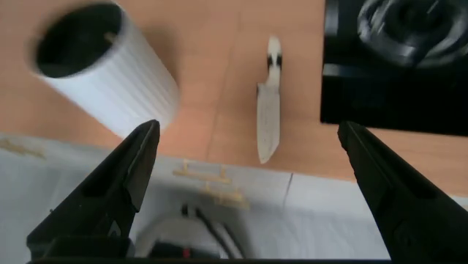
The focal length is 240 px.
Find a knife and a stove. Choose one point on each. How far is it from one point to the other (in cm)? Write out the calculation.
Knife: pixel (267, 88), depth ≈ 46.3 cm
Stove: pixel (395, 72), depth ≈ 44.7 cm
Offset in the image plane ≈ 24.5 cm
Depth offset = 46.3 − 44.7 = 1.6 cm
Straight-line distance = √(offset in the image plane² + depth offset²) = √(24.5² + 1.6²) = 24.6 cm
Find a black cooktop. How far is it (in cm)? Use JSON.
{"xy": [382, 94], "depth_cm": 43.5}
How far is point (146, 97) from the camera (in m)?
0.39
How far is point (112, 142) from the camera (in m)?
0.48
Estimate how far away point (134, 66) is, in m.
0.34
